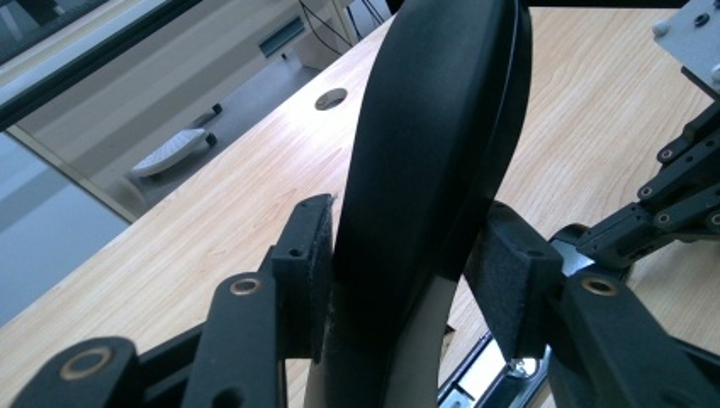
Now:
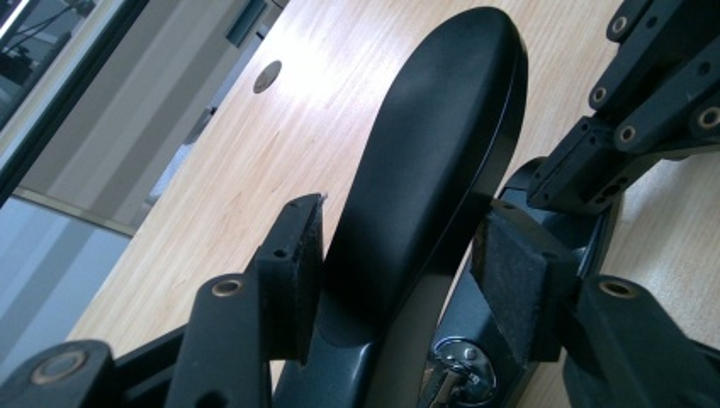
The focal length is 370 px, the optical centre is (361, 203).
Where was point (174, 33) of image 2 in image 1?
[213, 26]
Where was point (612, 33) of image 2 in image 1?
[661, 157]
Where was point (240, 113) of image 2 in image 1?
[298, 121]
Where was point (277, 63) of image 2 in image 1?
[342, 90]
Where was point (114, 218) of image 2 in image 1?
[91, 179]
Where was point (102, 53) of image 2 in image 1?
[150, 25]
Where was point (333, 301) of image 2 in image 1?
on the gripper
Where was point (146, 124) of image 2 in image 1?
[157, 100]
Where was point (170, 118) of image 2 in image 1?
[181, 101]
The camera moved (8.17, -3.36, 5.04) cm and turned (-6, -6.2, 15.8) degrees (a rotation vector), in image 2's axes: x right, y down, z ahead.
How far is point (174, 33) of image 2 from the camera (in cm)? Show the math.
Match in image 1: (213, 26)
Lens distortion: small
Corrected for the turn = (213, 26) rotated by (6, 6.2, -15.8) degrees = (204, 28)
Shift in x = 204 − 174 = 30 px
Pixels from centre = 204 − 361 = -157 px
Depth = (focal length × move right − pixels from centre × move ahead) ÷ shift = (370 × 8.17 − (-157) × 5.04) ÷ 30 = (3022.9 − (-791.28)) ÷ 30 = 3814.18 ÷ 30 = 127.1 cm
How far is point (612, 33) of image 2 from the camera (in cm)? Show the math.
Match in image 1: (661, 157)
Lens distortion: small
Corrected for the turn = (661, 157) rotated by (6, 6.2, -15.8) degrees = (711, 13)
Shift in x = 711 − 612 = 99 px
Pixels from centre = 711 − 361 = 350 px
Depth = (focal length × move right − pixels from centre × move ahead) ÷ shift = (370 × 8.17 − 350 × 5.04) ÷ 99 = (3022.9 − 1764) ÷ 99 = 1258.9 ÷ 99 = 12.7 cm
